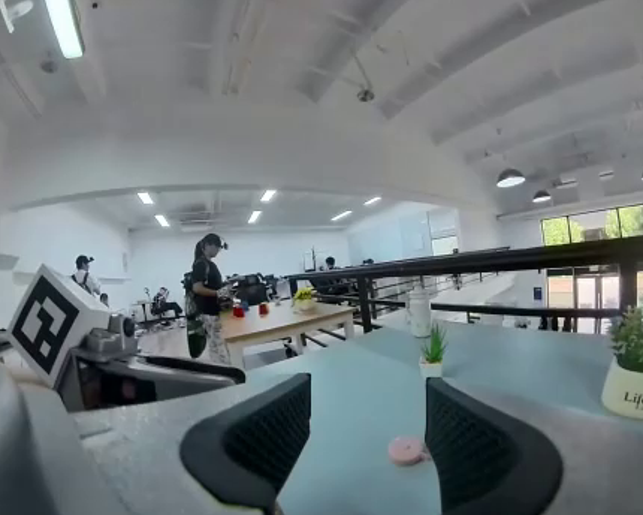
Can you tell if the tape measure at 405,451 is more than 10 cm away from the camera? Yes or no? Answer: Yes
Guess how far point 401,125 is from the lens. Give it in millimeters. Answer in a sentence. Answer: The camera is separated from point 401,125 by 3928 mm.
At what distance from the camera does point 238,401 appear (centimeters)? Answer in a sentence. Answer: In this image, the depth of point 238,401 is roughly 7 cm.
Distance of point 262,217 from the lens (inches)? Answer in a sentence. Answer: Point 262,217 lies at roughly 231 in from the camera.
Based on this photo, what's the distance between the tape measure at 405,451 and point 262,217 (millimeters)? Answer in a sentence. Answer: Going straight from the tape measure at 405,451 to point 262,217 covers 6009 mm.
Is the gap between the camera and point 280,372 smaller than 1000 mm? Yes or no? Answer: Yes
